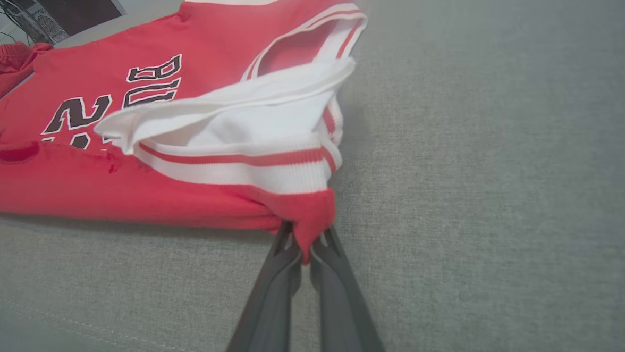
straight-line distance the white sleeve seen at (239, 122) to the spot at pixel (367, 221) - 7.1 centimetres
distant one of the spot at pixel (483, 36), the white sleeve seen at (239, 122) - the spot at pixel (483, 36)
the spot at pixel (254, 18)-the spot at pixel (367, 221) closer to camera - the spot at pixel (367, 221)
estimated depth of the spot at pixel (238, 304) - 12.3 centimetres
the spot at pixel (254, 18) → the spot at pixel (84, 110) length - 16.5 centimetres
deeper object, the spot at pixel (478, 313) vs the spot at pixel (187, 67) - the spot at pixel (187, 67)
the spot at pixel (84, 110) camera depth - 21.2 centimetres
